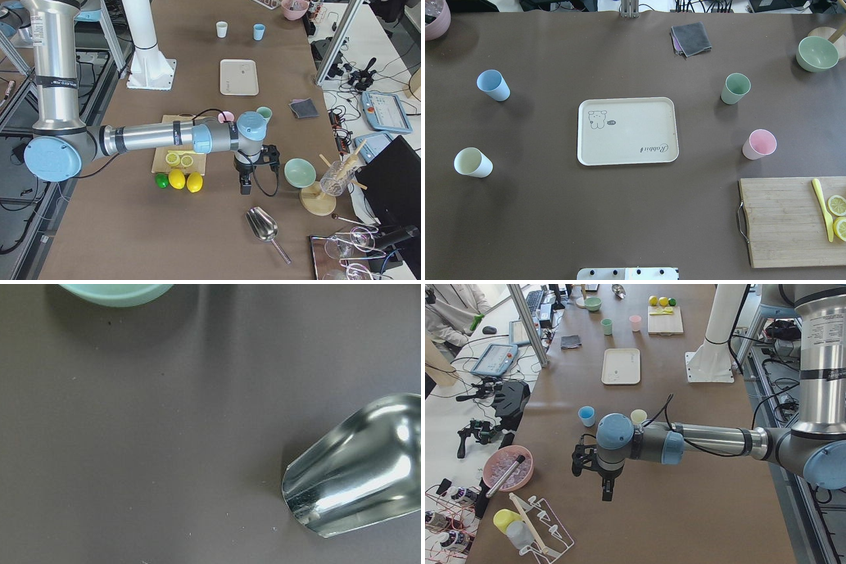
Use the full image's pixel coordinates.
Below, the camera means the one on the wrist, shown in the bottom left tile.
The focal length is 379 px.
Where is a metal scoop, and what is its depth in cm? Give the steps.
Pixel: (376, 463)
Opposite edges: (377, 400), (414, 511)
Span in pixels = √((414 - 377)² + (511 - 400)²) = 117 px
Actual span ≈ 10.0 cm
Distance = focal length · actual span / span in pixels = 379 · 10.0 / 117 = 32.4 cm
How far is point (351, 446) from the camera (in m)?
0.321
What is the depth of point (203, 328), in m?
0.340
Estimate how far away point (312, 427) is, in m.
0.343
